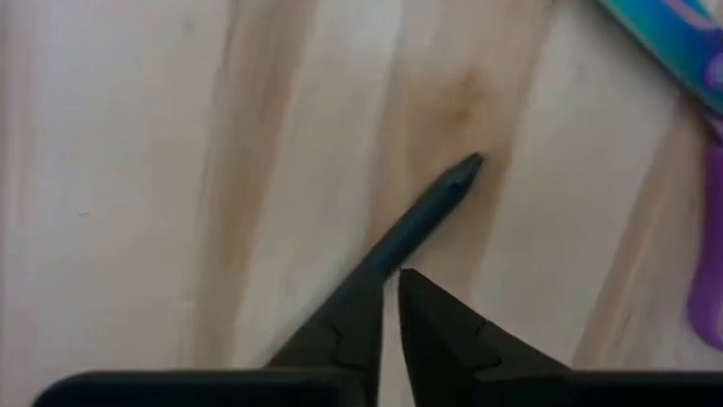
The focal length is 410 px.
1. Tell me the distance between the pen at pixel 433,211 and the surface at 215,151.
6.4 cm
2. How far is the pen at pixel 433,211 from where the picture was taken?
11.8 cm
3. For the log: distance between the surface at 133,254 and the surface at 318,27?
8.3 cm
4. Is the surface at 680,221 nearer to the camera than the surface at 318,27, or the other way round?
the surface at 318,27
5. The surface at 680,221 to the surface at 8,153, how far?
20.3 cm
